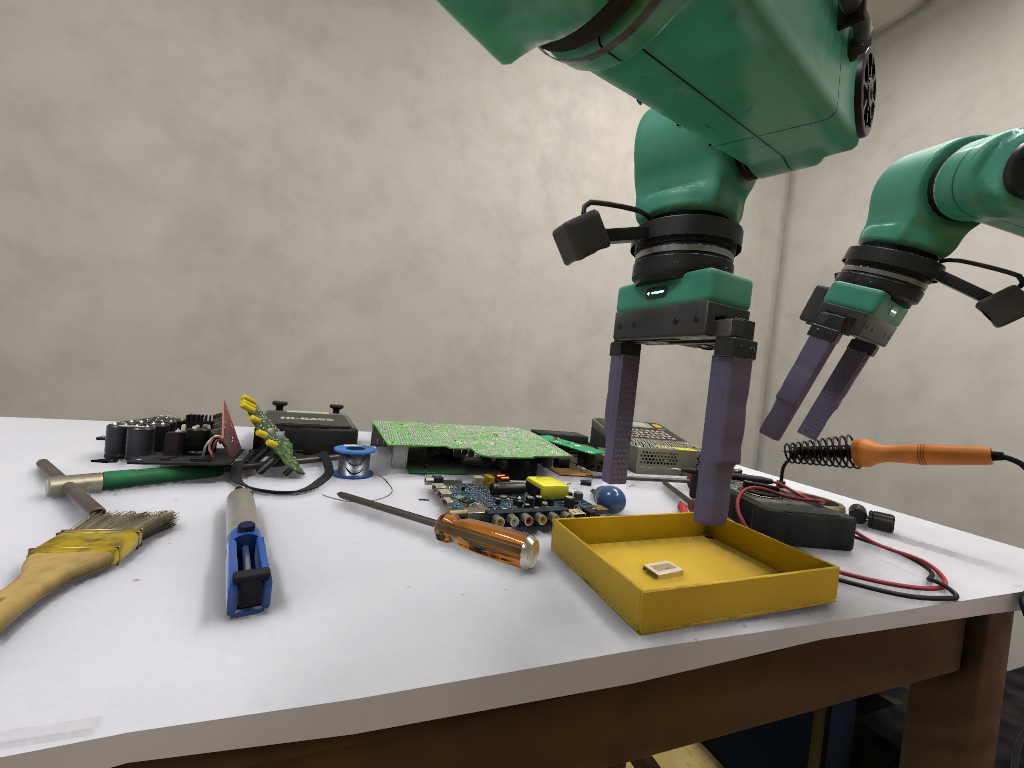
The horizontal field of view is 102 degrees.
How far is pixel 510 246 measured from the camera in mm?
1626

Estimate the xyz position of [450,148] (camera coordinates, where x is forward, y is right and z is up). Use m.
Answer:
(1.524, -0.227, 0.867)

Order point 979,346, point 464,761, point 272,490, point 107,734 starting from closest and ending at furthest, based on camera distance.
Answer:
point 107,734 < point 464,761 < point 272,490 < point 979,346

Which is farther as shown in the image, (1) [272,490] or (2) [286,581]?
(1) [272,490]

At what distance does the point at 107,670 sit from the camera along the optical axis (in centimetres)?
16.2

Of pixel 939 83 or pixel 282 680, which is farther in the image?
pixel 939 83

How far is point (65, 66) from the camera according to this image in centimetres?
114.5

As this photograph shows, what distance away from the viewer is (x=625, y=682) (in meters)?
0.209

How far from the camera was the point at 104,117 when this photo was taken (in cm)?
118.0

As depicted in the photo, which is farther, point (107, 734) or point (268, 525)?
point (268, 525)

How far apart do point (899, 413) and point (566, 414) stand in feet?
4.236

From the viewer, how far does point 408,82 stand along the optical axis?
4.792ft

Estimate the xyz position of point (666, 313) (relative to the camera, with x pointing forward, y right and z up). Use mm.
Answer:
(265, 99, 45)

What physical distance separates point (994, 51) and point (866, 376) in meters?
1.195

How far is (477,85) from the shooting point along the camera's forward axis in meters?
1.546

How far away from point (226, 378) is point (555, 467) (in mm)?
1209

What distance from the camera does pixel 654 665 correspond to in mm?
214

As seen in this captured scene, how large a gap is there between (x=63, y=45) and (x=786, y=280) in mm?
2830

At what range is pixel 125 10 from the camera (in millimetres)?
1183

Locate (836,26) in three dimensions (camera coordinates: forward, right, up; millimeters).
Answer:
(173, 135, 149)

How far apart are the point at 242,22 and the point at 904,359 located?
2.603 m

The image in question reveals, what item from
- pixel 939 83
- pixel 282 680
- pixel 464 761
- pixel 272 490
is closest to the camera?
pixel 282 680

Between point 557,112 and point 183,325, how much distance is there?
1.552 meters
